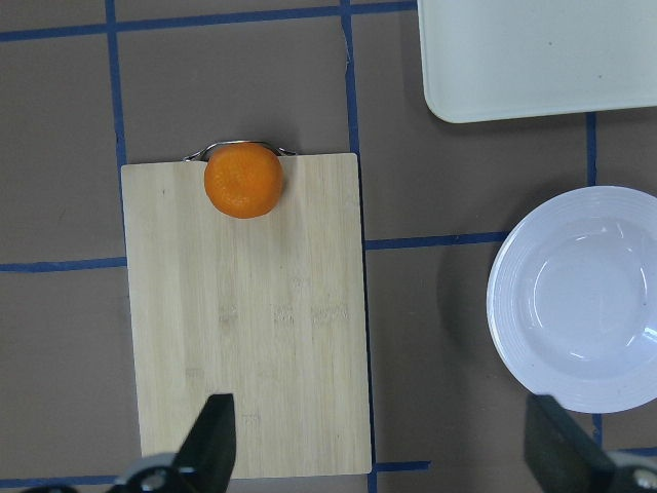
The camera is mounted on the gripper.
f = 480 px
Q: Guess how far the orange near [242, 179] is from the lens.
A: Approximately 430 millimeters.
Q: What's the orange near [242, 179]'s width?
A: Around 71 millimeters across.
